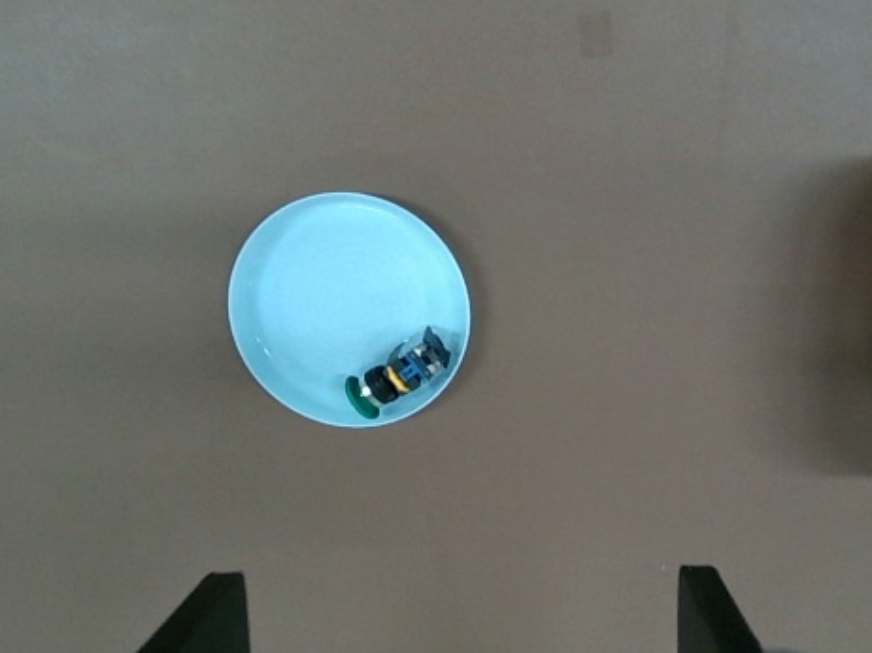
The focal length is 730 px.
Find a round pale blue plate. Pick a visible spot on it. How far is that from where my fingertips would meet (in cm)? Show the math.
Where the fingertips would meet: pixel (467, 582), depth ≈ 16.4 cm
Round pale blue plate: pixel (342, 274), depth ≈ 56.4 cm
Ahead = object depth - fingertip depth = 56.4 - 16.4 = 40.0 cm
Right of the fingertips ≈ -12.1 cm
Down from the fingertips ≈ -8.7 cm
Straight-line distance = √(ahead² + right² + down²) = √(40.0² + (-12.1)² + (-8.7)²) = 42.7 cm
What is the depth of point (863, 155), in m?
0.527
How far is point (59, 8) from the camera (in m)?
0.522
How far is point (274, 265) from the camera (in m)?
0.565
